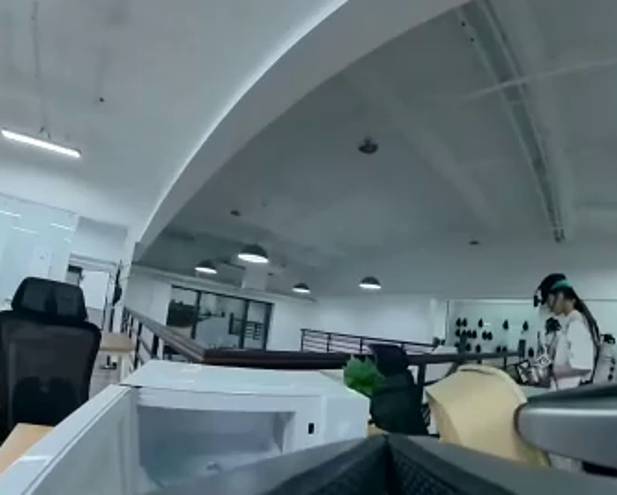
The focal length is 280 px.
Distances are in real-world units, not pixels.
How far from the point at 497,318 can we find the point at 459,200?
2560 millimetres

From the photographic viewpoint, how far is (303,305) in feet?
18.553

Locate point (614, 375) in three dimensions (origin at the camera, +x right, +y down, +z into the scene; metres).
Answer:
(1.547, 0.617, 0.788)

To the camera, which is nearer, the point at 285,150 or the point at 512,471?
the point at 512,471

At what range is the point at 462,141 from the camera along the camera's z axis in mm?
2771

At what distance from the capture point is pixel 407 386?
137.8 centimetres

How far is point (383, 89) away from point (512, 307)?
14.943 feet

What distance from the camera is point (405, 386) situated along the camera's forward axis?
137.2 centimetres

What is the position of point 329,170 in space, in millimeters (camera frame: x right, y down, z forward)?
(268, -1053, 3839)

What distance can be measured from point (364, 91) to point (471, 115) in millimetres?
1086

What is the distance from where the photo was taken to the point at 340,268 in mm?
5685

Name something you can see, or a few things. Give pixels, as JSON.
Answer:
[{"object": "microwave", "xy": [229, 414]}]

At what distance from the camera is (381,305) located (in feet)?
17.071

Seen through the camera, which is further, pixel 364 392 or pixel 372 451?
pixel 364 392

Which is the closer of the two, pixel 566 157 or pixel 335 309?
pixel 566 157

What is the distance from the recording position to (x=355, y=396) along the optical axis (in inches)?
18.93

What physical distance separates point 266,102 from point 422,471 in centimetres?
150.6

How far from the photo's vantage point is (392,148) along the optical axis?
3188 mm
